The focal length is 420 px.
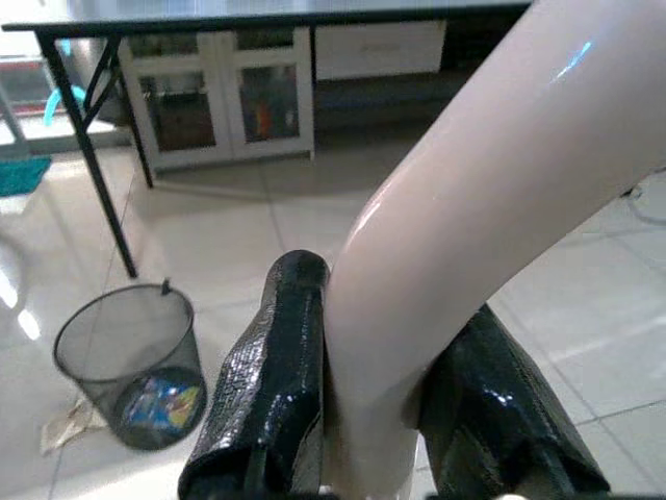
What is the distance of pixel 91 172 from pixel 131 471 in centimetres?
66.6

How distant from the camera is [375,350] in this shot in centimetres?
6.2

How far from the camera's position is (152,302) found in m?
0.830

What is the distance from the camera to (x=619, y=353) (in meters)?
0.938

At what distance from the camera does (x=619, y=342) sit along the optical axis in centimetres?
96.4

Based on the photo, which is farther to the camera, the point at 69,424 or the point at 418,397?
the point at 69,424

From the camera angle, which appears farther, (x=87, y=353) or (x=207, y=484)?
(x=87, y=353)

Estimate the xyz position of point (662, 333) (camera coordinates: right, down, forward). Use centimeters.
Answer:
(77.5, 20.4, 98.0)

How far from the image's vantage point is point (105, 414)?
742 mm

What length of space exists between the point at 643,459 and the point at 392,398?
37.95 inches

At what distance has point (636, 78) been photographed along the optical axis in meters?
0.073

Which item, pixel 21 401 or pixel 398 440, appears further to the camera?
pixel 21 401

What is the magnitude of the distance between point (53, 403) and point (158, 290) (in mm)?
356

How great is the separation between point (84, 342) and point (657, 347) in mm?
1215

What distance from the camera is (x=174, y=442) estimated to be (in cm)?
80.2

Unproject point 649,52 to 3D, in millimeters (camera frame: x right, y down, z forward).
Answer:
(54, -33, 72)

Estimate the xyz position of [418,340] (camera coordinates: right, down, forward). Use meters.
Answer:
(0.013, 0.014, 0.061)

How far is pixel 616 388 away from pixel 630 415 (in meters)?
0.059

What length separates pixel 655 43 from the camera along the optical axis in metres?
0.071

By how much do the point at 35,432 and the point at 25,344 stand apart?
0.860 feet

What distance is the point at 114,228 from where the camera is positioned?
109.7 centimetres
